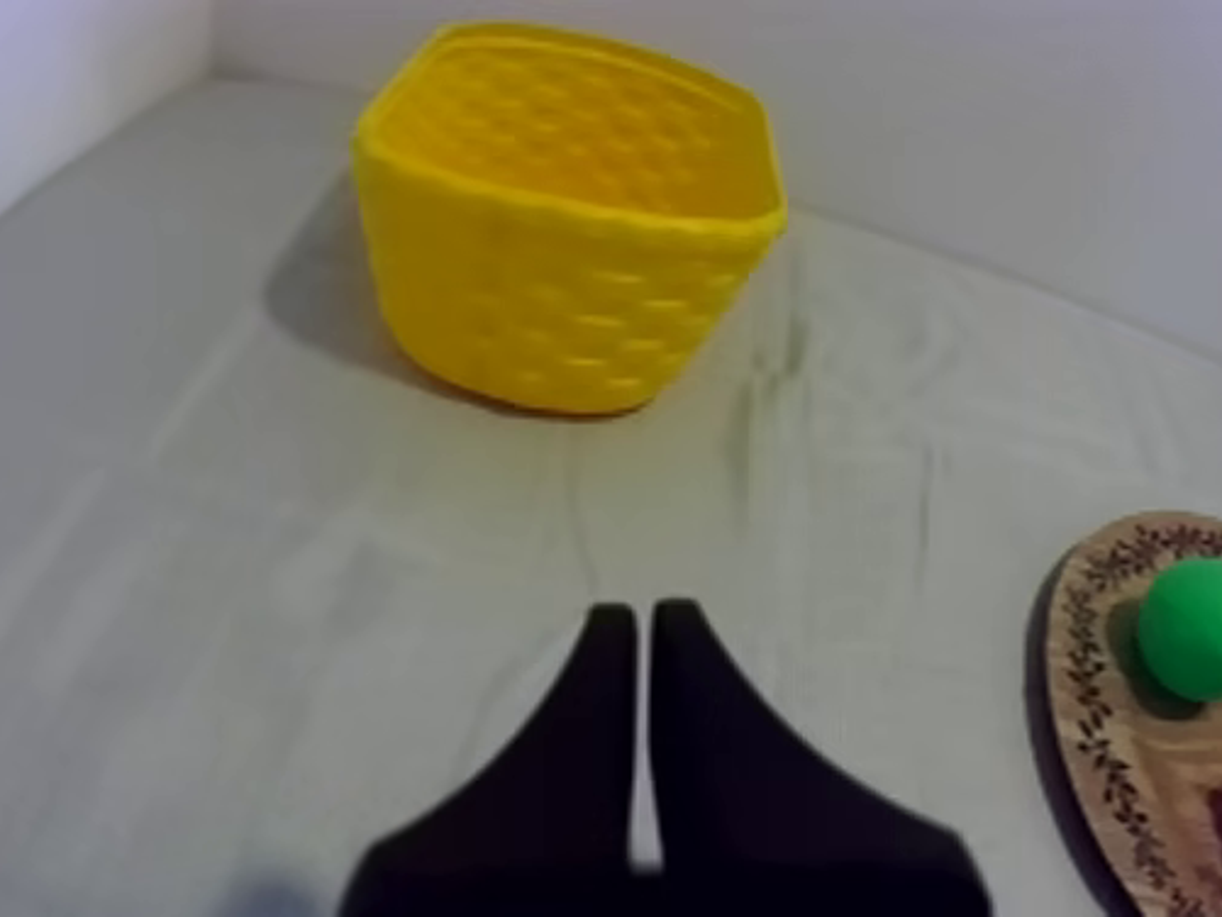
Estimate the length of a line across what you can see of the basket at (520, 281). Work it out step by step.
Real span ~ 17.3 cm
Opposite edges: (354, 164), (746, 273)
Span in pixels = sqrt((746 - 354)**2 + (273 - 164)**2) = 407 px
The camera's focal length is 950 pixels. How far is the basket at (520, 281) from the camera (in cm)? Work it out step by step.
Distance = focal length * real span / span in pixels = 950 * 17.3 / 407 = 40.4 cm
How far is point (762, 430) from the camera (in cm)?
47.6
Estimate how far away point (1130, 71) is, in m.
0.577
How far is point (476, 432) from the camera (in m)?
0.429
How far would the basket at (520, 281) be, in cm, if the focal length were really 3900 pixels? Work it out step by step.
Distance = focal length * real span / span in pixels = 3900 * 17.3 / 407 = 165.8 cm
